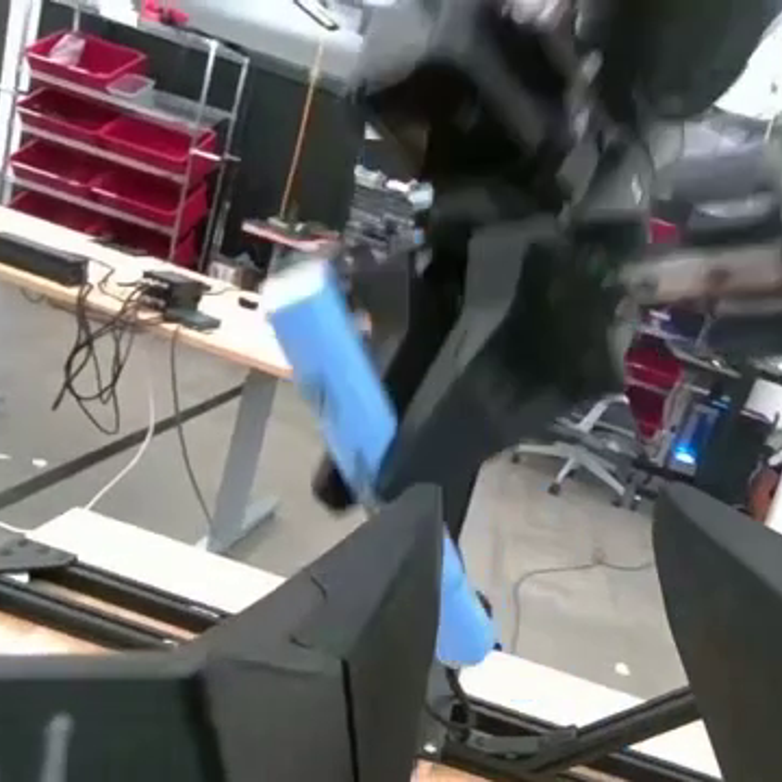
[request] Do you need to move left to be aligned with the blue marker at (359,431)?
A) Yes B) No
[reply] A
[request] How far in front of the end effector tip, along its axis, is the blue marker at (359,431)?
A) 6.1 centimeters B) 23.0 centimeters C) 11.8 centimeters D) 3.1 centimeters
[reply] A
